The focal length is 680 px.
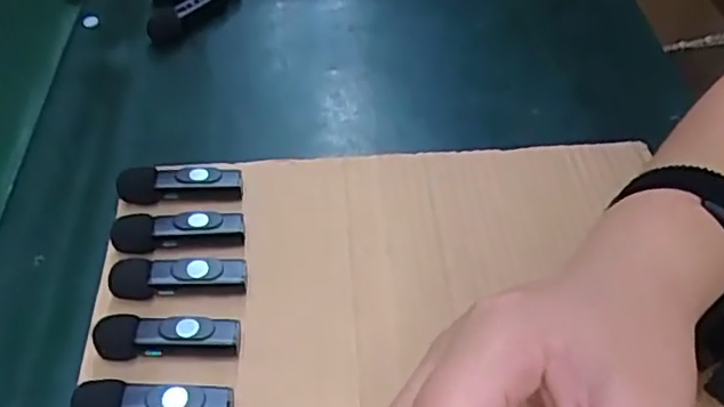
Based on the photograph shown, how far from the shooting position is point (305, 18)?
1.591 feet

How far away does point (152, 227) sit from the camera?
33.8 cm

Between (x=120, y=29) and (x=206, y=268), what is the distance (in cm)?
23.6

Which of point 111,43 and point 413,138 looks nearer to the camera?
point 413,138

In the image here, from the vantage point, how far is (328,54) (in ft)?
1.508

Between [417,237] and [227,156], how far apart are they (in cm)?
11.9

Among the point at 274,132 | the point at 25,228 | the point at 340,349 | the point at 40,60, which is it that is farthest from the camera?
the point at 40,60

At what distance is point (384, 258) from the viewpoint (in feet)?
1.148

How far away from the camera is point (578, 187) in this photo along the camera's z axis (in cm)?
37.5

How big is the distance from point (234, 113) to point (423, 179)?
0.121 meters

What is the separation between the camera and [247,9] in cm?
50.0

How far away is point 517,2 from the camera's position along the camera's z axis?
19.43 inches

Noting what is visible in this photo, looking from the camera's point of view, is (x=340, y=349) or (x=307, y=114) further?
(x=307, y=114)

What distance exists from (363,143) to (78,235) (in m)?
0.165

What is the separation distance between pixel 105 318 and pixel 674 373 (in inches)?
9.08

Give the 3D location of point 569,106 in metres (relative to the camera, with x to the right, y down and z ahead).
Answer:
(0.130, -0.061, 0.426)

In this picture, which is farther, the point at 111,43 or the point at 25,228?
the point at 111,43

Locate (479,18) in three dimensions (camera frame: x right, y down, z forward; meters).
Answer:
(0.083, -0.131, 0.481)

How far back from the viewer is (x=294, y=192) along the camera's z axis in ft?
1.233

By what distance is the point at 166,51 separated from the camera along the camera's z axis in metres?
0.452

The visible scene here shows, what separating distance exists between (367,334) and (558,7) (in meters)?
0.306

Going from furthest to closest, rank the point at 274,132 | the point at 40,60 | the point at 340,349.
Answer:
the point at 40,60
the point at 274,132
the point at 340,349

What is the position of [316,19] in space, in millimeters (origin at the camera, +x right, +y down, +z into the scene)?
(-32, -131, 484)
